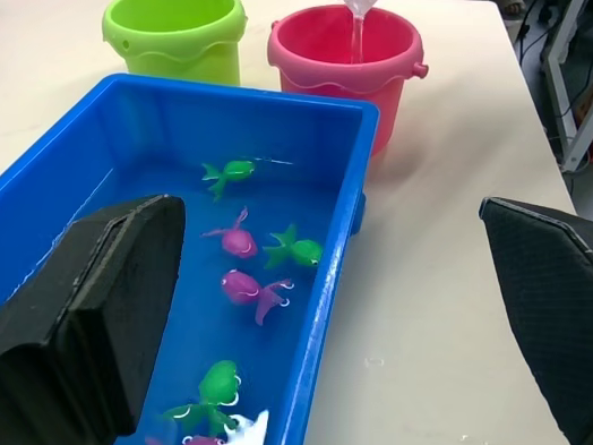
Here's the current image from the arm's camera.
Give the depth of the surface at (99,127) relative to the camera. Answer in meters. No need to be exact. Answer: 0.31
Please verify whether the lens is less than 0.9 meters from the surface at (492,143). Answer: Yes.
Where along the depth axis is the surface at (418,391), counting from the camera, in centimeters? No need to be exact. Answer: 24
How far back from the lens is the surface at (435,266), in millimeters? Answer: 299
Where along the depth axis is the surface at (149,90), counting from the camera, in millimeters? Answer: 326
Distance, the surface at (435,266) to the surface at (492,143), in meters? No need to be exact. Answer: 0.17
